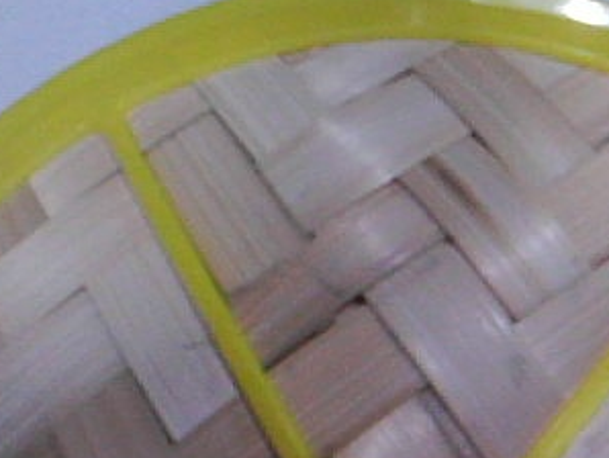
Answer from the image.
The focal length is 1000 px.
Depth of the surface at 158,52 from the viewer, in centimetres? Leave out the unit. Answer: 17.2
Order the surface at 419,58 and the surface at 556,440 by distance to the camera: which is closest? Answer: surface at 556,440
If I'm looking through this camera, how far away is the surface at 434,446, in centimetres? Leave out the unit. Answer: 14.1
